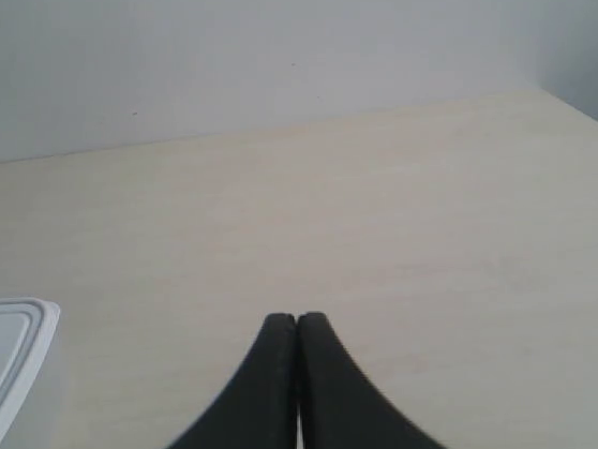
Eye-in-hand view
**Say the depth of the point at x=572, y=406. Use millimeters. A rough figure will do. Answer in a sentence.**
The camera depth at the point at x=572, y=406 is 316 mm.

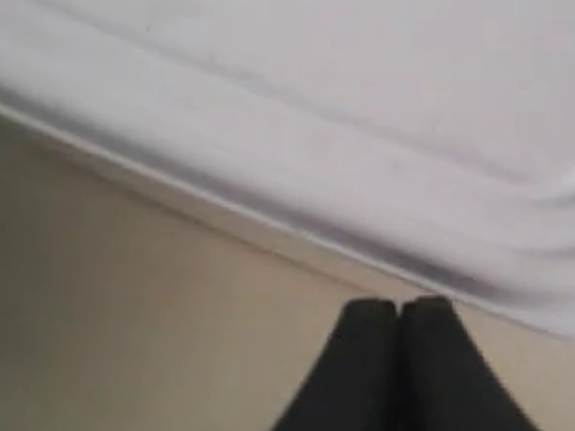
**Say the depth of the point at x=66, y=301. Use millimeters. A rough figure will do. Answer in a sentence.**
The camera depth at the point at x=66, y=301 is 207 mm.

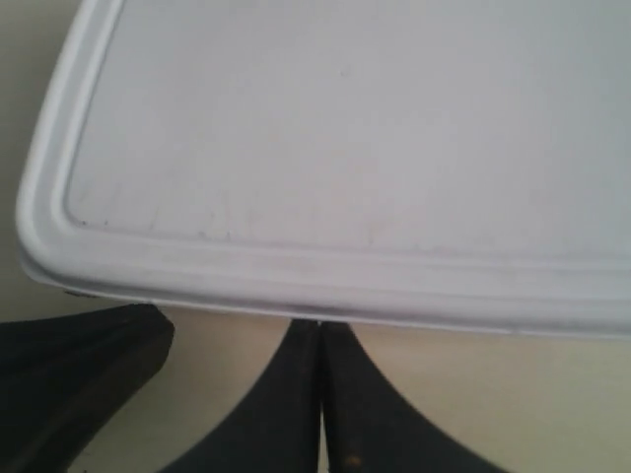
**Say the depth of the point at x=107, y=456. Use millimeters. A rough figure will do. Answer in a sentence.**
The camera depth at the point at x=107, y=456 is 182 mm.

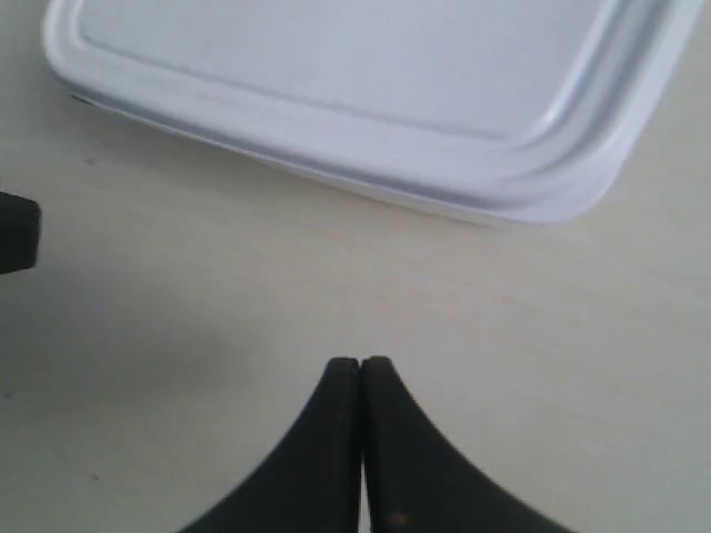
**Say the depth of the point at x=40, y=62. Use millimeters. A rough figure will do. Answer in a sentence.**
The camera depth at the point at x=40, y=62 is 286 mm.

